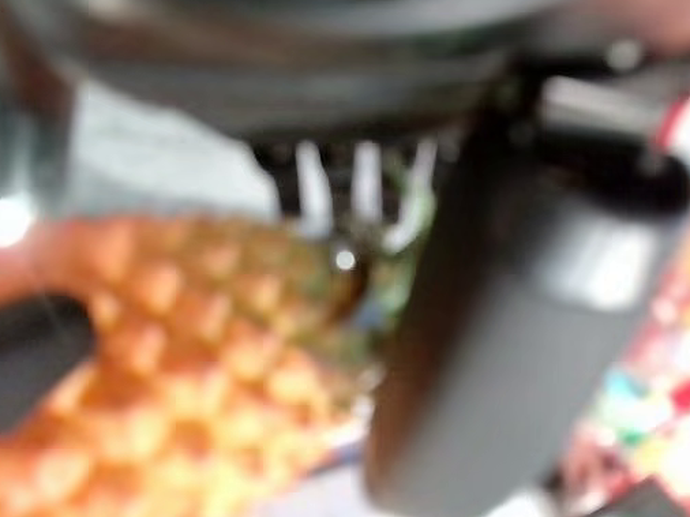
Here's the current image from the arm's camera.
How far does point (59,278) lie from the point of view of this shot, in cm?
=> 10.3 cm
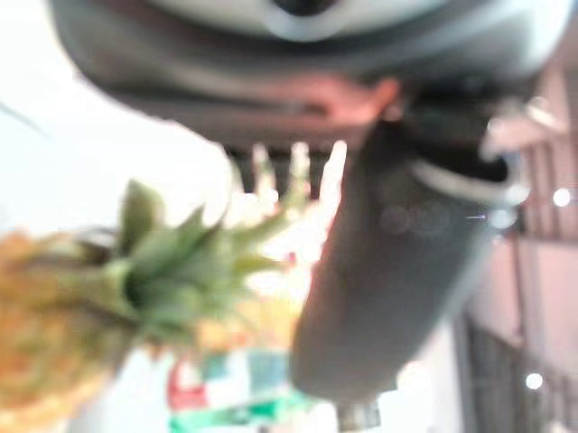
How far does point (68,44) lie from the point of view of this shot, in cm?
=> 4.4 cm
